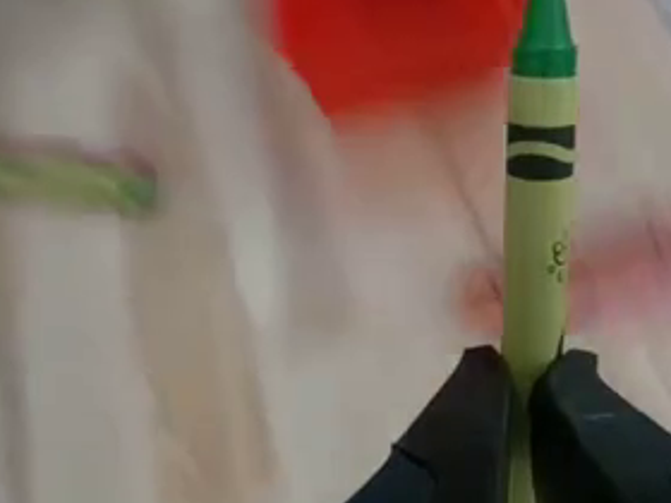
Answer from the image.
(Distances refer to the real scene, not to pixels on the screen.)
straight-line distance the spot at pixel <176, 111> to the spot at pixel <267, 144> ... 5.0 cm
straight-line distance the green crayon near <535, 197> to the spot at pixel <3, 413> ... 27.1 cm
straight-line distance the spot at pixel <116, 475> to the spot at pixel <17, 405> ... 5.1 cm
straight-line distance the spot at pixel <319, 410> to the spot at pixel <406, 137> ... 12.8 cm
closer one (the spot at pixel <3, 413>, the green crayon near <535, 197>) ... the green crayon near <535, 197>
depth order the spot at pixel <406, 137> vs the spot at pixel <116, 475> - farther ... the spot at pixel <406, 137>
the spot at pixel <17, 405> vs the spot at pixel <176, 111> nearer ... the spot at pixel <17, 405>
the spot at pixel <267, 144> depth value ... 35.6 cm
